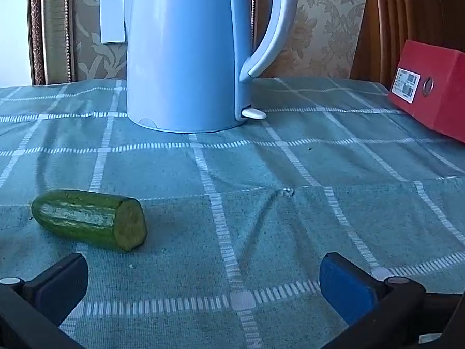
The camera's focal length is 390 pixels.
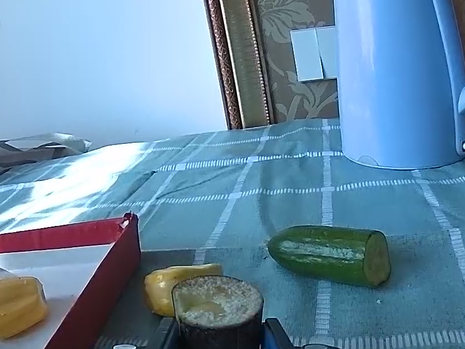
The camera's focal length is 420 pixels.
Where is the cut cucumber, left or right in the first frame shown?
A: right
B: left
B
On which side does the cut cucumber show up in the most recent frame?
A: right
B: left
A
